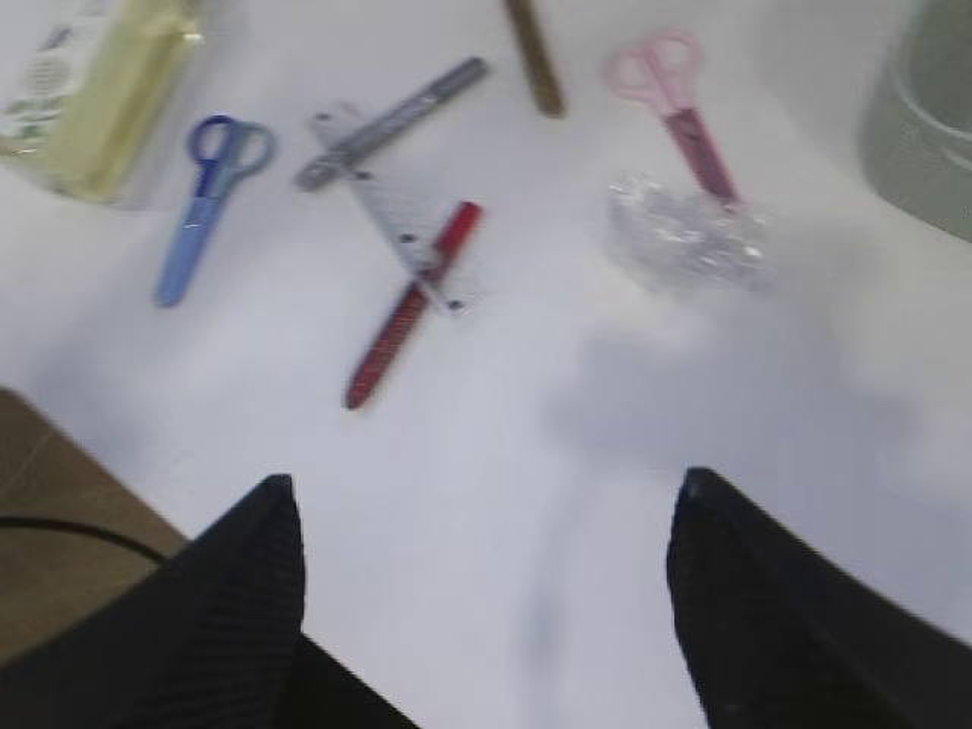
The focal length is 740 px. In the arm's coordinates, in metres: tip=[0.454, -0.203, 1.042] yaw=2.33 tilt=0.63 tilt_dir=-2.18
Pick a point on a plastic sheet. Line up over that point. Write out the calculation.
Plastic sheet: pixel (691, 234)
Spot straight below the gripper: (547, 484)
Gap right in the picture: about 0.080 m
Gap up in the picture: about 0.131 m
Picture right, in the arm's axes = (cos(yaw), sin(yaw)) = (cos(2.33), sin(2.33)) = (-0.688, 0.725)
Picture up, in the arm's axes = (-sin(yaw), cos(yaw)) = (-0.725, -0.688)
Move = gap right * picture right + gap up * picture up = 0.080 * (-0.688, 0.725) + 0.131 * (-0.725, -0.688) = (-0.150, -0.032) m
Target = tip + move = (0.454, -0.203) + (-0.150, -0.032) = (0.304, -0.235) m
Length of the move = sqrt((-0.150)^2 + (-0.032)^2) = 0.153 m
Lined up before the move (within 0.02 m)? 0.153 >= 0.02, so no
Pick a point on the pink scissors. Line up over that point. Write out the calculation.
Pink scissors: pixel (676, 107)
Spot straight below the gripper: (547, 484)
Gap right in the picture: about 0.077 m
Gap up in the picture: about 0.211 m
Picture right, in the arm's axes = (cos(yaw), sin(yaw)) = (cos(2.33), sin(2.33)) = (-0.688, 0.725)
Picture up, in the arm's axes = (-sin(yaw), cos(yaw)) = (-0.725, -0.688)
Move = gap right * picture right + gap up * picture up = 0.077 * (-0.688, 0.725) + 0.211 * (-0.725, -0.688) = (-0.206, -0.089) m
Target = tip + move = (0.454, -0.203) + (-0.206, -0.089) = (0.248, -0.292) m
Length of the move = sqrt((-0.206)^2 + (-0.089)^2) = 0.224 m
Lined up before the move (within 0.02 m)? 0.224 >= 0.02, so no
